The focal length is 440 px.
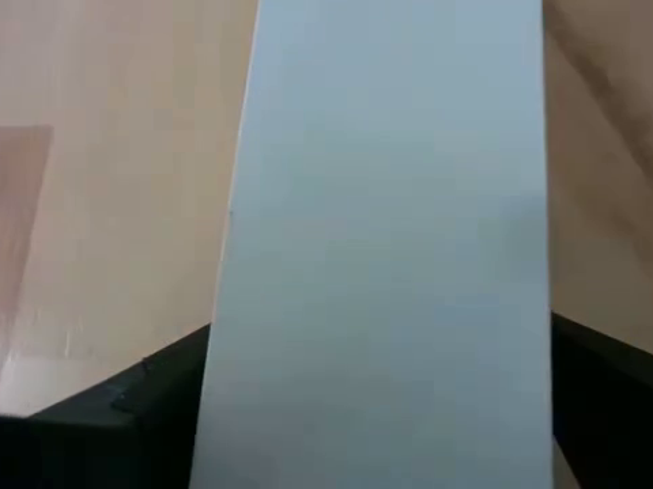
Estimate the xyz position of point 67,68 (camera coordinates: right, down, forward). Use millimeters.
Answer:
(-83, -56, 145)

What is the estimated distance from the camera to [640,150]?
11.1cm

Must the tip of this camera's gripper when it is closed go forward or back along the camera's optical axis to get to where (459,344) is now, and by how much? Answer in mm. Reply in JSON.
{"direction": "back", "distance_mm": 43}

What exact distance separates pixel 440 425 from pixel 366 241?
0.030 metres

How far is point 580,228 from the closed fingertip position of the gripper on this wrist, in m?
0.055

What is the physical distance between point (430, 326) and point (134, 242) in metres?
0.095

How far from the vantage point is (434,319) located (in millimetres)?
67

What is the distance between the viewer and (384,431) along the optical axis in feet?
0.209

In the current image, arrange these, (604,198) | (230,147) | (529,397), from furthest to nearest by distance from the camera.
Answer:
(230,147), (604,198), (529,397)

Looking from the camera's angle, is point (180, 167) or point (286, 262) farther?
point (180, 167)

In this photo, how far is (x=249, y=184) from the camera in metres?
0.075

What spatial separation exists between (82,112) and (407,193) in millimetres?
117

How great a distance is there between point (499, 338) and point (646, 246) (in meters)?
0.069

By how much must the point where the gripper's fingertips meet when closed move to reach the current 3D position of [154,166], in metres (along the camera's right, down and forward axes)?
(-0.067, -0.043, 0.024)

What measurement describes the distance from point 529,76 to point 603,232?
0.055 meters

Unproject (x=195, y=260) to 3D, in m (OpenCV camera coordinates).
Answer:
(-0.036, 0.004, 0.124)

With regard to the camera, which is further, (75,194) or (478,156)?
(75,194)

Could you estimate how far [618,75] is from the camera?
115 millimetres

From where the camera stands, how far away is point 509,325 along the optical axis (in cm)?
6.6

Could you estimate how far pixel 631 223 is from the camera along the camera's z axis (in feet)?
0.353

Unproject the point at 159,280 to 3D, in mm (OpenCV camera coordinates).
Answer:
(-46, 10, 125)

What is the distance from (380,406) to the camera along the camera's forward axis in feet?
0.212

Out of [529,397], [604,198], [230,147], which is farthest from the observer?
[230,147]

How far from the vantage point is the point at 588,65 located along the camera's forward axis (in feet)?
0.385

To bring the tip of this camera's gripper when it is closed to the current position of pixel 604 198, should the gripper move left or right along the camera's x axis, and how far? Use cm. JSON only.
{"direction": "right", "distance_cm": 5.6}

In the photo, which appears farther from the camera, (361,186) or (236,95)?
(236,95)

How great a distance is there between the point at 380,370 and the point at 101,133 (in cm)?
11.8
